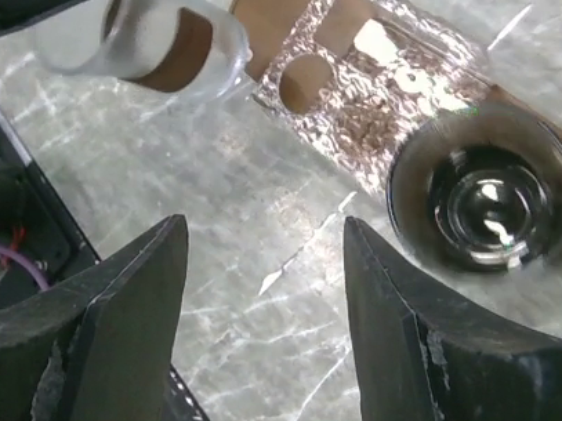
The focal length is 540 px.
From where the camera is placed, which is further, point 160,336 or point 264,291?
point 264,291

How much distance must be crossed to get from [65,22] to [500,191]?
257 millimetres

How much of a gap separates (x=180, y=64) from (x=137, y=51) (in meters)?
0.025

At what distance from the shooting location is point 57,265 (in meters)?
0.518

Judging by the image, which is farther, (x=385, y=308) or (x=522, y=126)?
(x=522, y=126)

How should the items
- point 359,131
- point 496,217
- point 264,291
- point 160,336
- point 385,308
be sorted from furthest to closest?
1. point 264,291
2. point 359,131
3. point 496,217
4. point 160,336
5. point 385,308

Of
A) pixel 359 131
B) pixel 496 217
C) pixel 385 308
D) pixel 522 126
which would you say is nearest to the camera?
pixel 385 308

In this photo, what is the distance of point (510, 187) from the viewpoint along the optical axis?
0.277 metres

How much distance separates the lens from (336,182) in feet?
1.360

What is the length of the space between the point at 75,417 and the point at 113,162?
0.459 meters

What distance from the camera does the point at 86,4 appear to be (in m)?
0.306

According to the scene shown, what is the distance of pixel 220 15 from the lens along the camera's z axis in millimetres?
315

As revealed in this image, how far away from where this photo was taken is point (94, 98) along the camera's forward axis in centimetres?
52.6

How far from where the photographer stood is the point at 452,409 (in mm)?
57

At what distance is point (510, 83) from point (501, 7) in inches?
2.21

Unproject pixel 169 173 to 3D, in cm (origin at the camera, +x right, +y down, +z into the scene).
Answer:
(-9.9, -3.4, 48.1)

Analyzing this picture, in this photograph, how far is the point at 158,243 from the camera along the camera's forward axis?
120 mm

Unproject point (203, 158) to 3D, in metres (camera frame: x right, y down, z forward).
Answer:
(-0.067, -0.046, 0.467)

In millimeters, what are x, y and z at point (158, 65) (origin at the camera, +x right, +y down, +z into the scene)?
(-69, -81, 298)

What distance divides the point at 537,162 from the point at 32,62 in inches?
20.30

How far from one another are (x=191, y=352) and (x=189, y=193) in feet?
0.433

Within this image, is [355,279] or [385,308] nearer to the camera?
[385,308]

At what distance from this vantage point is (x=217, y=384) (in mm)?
447
